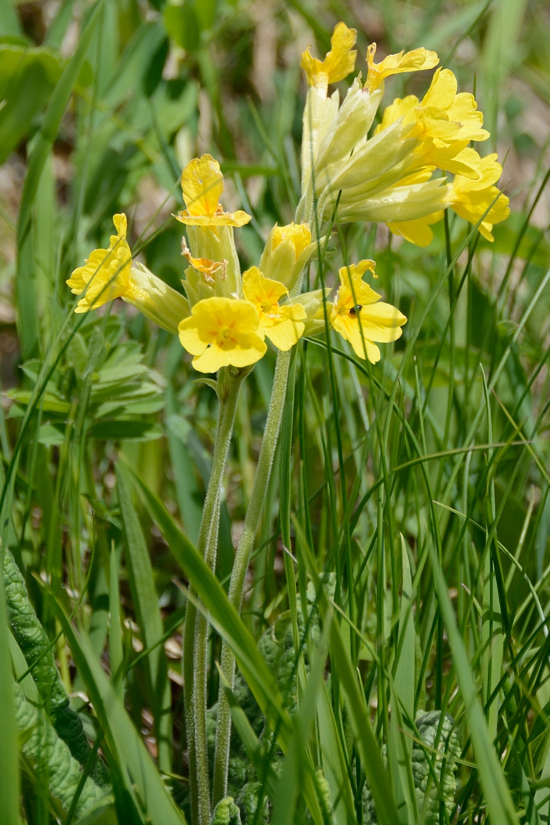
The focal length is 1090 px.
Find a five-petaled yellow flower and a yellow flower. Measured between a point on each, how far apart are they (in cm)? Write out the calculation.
Five-petaled yellow flower: at (364, 313), depth: about 16.8 cm
Yellow flower: at (440, 125), depth: about 16.6 cm
Offset across the image: about 3.1 cm
Depth offset = 16.8 - 16.6 = 0.2 cm
Distance = sqrt(offset across the image^2 + depth offset^2) = sqrt(3.1^2 + 0.2^2) = 3.1 cm
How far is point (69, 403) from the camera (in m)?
0.209
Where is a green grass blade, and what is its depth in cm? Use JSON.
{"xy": [146, 620], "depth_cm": 18.8}
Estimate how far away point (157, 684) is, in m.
0.188
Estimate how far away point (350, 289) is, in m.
0.166
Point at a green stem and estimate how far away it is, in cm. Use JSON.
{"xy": [243, 566], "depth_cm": 16.2}
